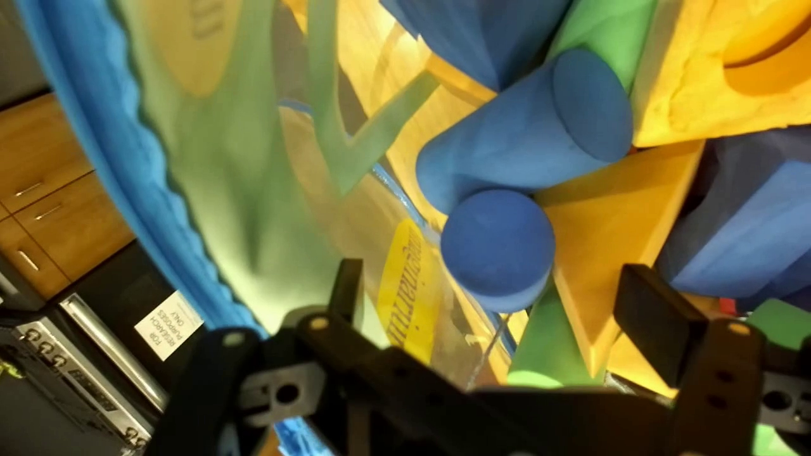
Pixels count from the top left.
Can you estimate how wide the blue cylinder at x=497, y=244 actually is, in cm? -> 4.4 centimeters
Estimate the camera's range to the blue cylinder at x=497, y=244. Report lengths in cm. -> 17.2 centimeters
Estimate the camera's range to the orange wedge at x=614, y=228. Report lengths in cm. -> 18.5 centimeters
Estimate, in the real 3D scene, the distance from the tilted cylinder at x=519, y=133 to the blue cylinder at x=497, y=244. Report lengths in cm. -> 4.2 centimeters
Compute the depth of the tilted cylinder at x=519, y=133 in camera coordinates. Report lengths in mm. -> 154 millimeters
